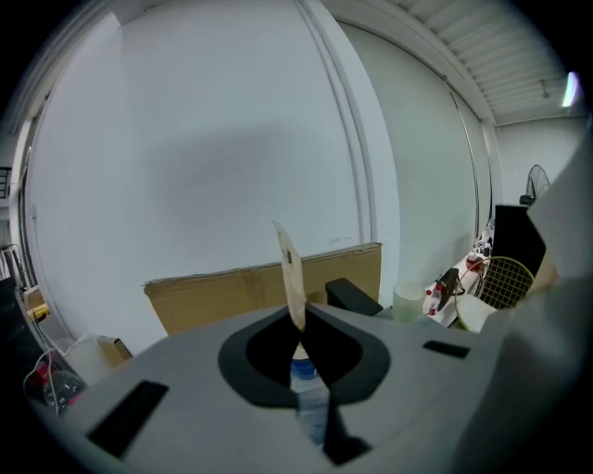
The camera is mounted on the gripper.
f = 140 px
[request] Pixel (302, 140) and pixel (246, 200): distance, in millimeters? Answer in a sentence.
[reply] A straight line from pixel (302, 140) to pixel (246, 200) would be 190 mm long.
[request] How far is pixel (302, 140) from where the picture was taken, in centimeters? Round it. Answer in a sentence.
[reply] From where the picture was taken, pixel (302, 140) is about 29 cm away.
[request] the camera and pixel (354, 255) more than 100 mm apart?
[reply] Yes.
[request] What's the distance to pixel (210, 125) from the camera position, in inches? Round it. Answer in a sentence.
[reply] The distance from the camera to pixel (210, 125) is 9 in.
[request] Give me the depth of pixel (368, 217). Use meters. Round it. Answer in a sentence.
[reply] From where the picture was taken, pixel (368, 217) is about 0.33 m away.
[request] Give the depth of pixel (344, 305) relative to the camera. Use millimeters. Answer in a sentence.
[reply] From the viewpoint of this photo, pixel (344, 305) is 179 mm away.
